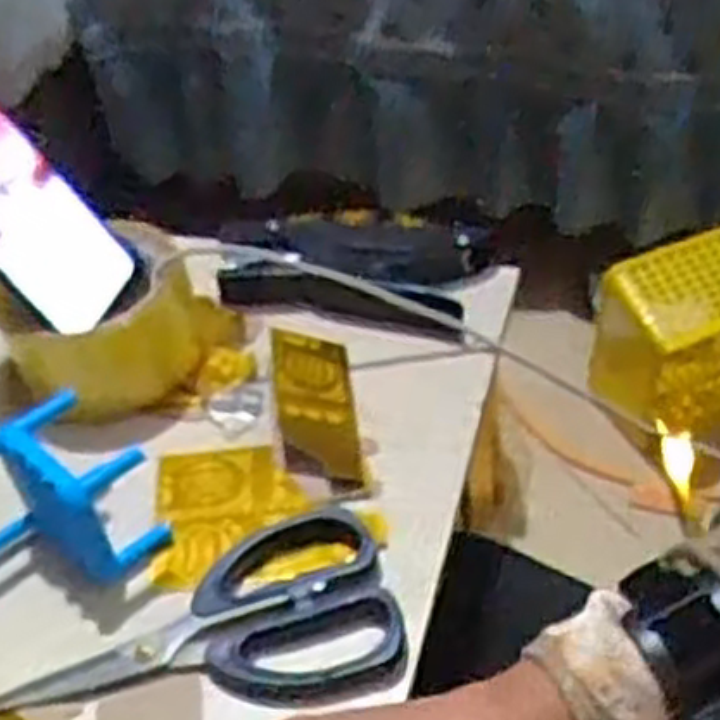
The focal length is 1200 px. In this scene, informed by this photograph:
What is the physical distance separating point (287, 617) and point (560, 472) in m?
0.701

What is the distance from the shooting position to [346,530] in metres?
0.555

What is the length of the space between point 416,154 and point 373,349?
0.787 meters

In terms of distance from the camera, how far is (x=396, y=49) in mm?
1285

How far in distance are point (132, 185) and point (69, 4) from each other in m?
0.209

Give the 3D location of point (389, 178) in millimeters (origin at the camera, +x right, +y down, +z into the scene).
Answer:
(37, -206, 1440)

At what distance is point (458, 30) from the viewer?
4.113 feet

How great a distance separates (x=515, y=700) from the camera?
0.378m

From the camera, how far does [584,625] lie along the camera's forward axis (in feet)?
1.265

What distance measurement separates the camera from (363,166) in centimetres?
142.0

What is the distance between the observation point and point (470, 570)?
661 millimetres

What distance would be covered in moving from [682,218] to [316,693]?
0.928 m

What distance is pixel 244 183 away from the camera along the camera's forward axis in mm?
1434

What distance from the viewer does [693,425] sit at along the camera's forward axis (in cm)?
123.7

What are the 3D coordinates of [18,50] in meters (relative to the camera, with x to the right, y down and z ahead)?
(-0.337, -0.301, 1.277)

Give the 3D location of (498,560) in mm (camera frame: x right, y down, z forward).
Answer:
(79, 114, 668)
